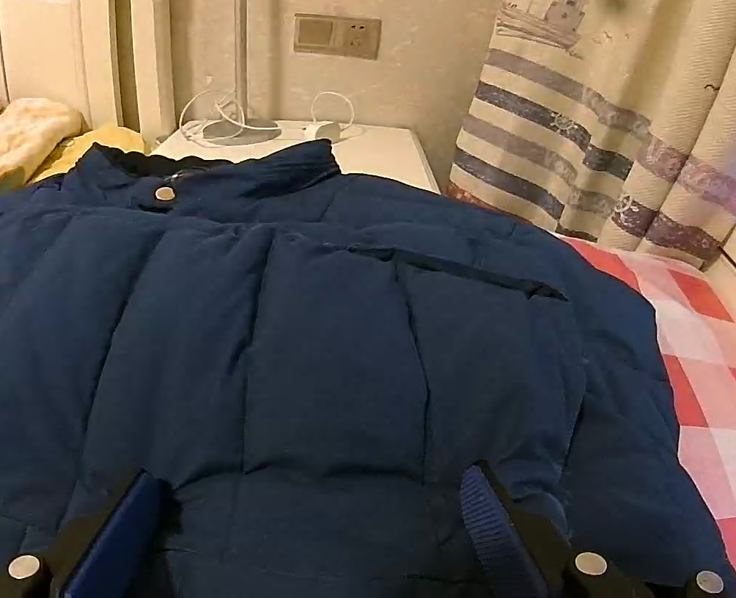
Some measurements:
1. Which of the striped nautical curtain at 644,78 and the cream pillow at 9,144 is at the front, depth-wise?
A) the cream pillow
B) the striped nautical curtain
B
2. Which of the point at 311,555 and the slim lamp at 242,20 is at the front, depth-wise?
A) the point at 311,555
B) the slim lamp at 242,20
A
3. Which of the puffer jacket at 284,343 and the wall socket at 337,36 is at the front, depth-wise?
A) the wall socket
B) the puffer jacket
B
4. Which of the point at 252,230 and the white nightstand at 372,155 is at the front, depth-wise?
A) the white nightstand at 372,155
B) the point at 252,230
B
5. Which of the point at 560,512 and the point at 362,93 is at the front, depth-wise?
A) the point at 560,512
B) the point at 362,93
A
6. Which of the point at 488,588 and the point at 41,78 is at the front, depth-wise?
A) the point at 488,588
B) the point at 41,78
A
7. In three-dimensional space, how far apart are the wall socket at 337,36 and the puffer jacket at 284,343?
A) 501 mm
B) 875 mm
B
